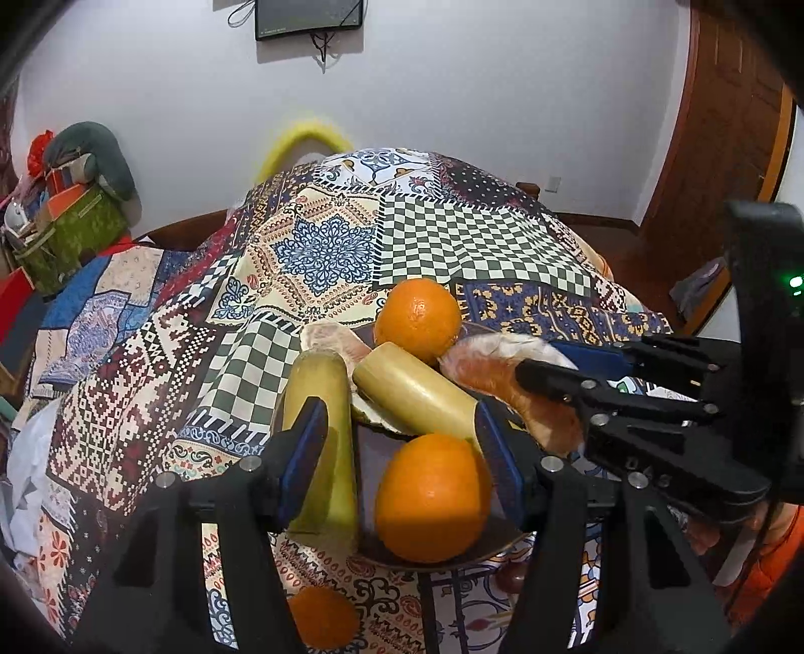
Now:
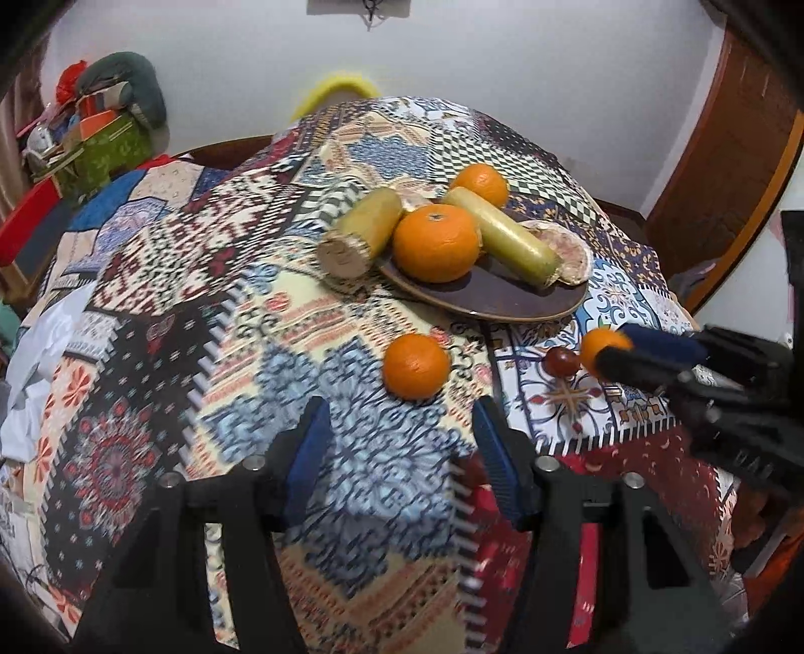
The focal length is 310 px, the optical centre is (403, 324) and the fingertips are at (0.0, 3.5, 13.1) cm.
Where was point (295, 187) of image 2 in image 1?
[206, 331]
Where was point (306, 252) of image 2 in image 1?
[200, 468]
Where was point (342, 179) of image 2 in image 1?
[255, 315]
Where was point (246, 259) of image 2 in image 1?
[153, 462]
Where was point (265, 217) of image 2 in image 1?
[169, 391]
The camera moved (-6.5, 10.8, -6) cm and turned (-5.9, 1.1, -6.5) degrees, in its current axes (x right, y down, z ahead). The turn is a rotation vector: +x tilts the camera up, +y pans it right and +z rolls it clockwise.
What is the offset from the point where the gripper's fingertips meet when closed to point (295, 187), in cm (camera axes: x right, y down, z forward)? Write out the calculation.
Match in image 1: (206, 331)
Lens distortion: too large to triangulate
Depth ≈ 29.3 cm
Right of the camera ≈ -11.5 cm
Down from the camera ≈ -14.6 cm
From the fingertips = (right, down, depth) - fingertips = (-11.5, -14.6, 29.3) - (0.0, 3.5, 13.1) = (-11.5, -18.1, 16.2) cm
Between the fingers? no
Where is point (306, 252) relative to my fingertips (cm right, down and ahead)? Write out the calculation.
Match in image 1: (200, 468)
Lens distortion: too large to triangulate
Depth ≈ 20.8 cm
Right of the camera ≈ -6.9 cm
Down from the camera ≈ -5.1 cm
From the fingertips = (right, down, depth) - fingertips = (-6.9, -5.1, 20.8) - (0.0, 3.5, 13.1) = (-6.9, -8.6, 7.7) cm
Between the fingers? no
